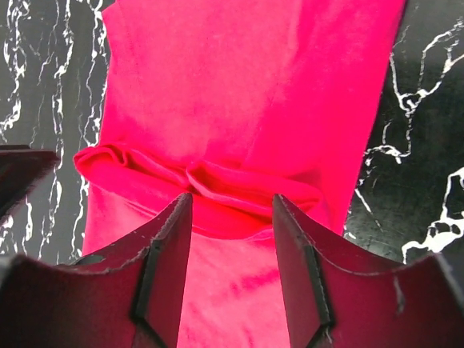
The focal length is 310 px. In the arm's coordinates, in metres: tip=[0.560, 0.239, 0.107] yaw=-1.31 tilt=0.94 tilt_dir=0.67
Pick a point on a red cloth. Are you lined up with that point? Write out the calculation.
Red cloth: at (249, 67)
Spot straight below the gripper: (276, 186)
Gap right in the image ≈ -0.027 m
Gap up in the image ≈ 0.082 m
Image right, in the arm's axes = (cos(yaw), sin(yaw)) = (cos(-1.31), sin(-1.31)) = (0.258, -0.966)
Image up, in the arm's axes = (-sin(yaw), cos(yaw)) = (0.966, 0.258)
Move = gap right · image right + gap up · image up = -0.027 · (0.258, -0.966) + 0.082 · (0.966, 0.258) = (0.072, 0.047) m
Goal = tip + move = (0.560, 0.239) + (0.072, 0.047) = (0.632, 0.286) m
Distance to move = √(0.072² + 0.047²) = 0.086 m
Lined up (within 0.02 m)? 0.086 ≥ 0.02, so no
